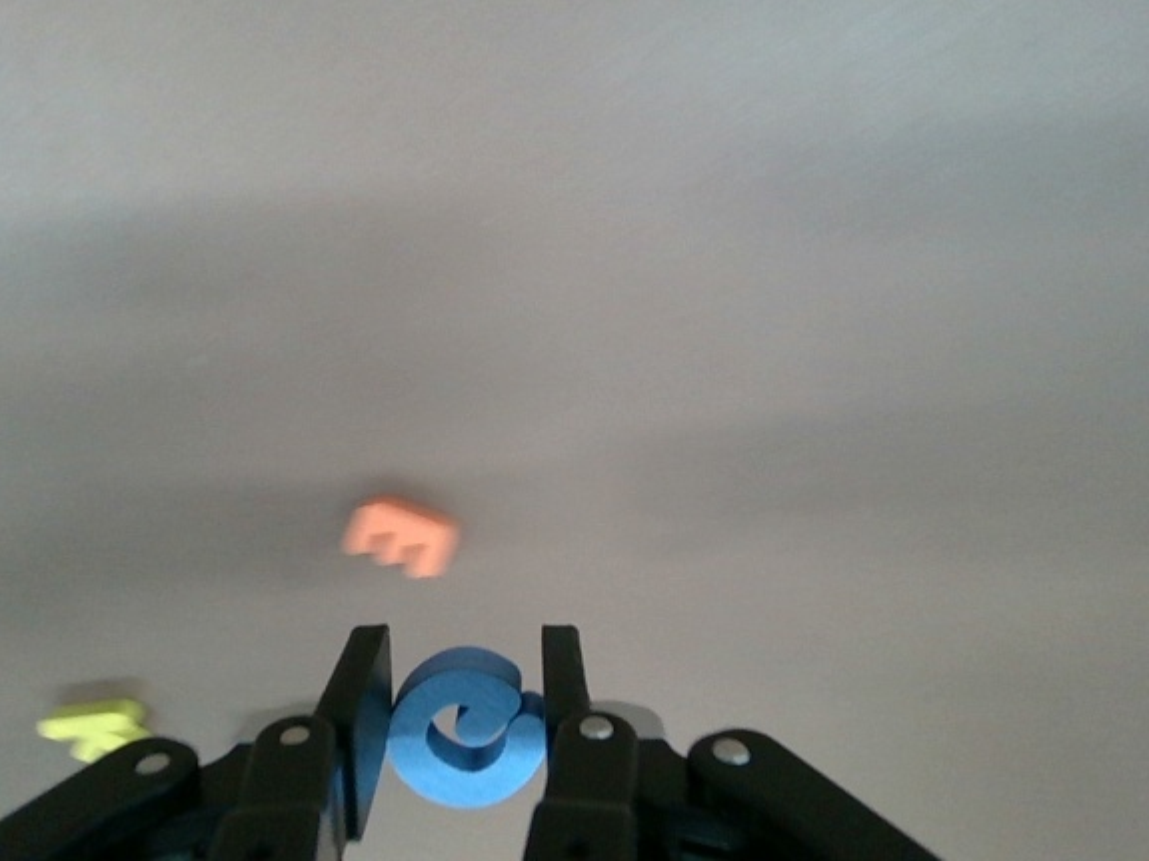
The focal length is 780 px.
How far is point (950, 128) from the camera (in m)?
0.23
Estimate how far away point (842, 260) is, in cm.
24.4
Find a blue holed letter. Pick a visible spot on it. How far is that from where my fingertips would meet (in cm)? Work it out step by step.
Where the fingertips would meet: pixel (463, 666), depth ≈ 16.4 cm
Blue holed letter: pixel (480, 770), depth ≈ 15.3 cm
Forward = object depth − fingertip depth = 15.3 − 16.4 = -1.1 cm
Right of the fingertips ≈ 0.4 cm
Down from the fingertips ≈ 1.7 cm
Total distance = √(forward² + right² + down²) = √((-1.1)² + 0.4² + 1.7²) = 2.1 cm
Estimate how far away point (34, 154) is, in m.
0.23
